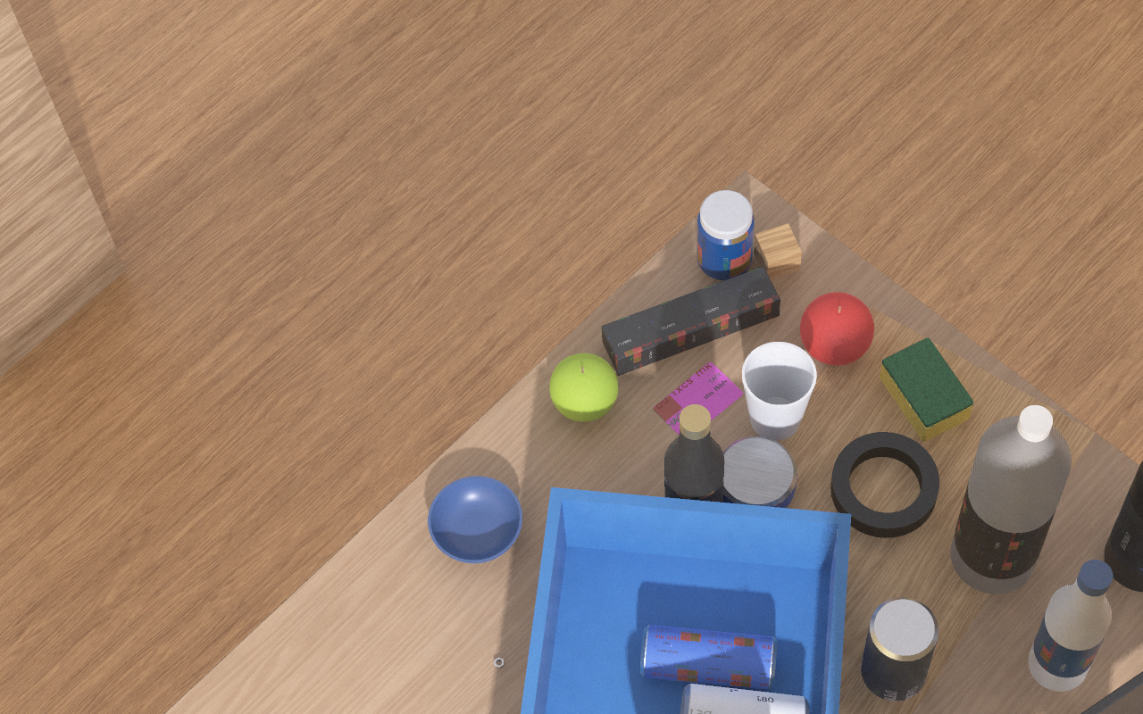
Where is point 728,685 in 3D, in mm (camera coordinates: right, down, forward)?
(157, 330, 2193)

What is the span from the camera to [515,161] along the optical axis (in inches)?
135.66

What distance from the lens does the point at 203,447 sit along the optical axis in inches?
127.13

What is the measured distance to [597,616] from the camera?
7.394 feet

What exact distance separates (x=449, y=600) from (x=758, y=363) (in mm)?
407

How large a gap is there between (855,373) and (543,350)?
970 millimetres

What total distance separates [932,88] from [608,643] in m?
1.53

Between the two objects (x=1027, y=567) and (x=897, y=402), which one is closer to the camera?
(x=1027, y=567)

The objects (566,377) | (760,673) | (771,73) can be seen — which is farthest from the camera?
(771,73)

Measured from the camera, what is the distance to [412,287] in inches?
131.66

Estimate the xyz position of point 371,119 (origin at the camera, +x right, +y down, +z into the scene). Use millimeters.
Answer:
(-319, -380, 3496)

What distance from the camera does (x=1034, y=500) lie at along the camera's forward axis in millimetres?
2048

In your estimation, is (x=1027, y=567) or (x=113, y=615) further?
(x=113, y=615)

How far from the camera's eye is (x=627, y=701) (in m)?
2.21

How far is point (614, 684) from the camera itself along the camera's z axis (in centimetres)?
221.8

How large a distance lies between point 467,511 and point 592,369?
200 millimetres

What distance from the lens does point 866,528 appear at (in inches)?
89.59

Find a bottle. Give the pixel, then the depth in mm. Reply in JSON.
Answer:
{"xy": [1072, 629], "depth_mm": 2069}
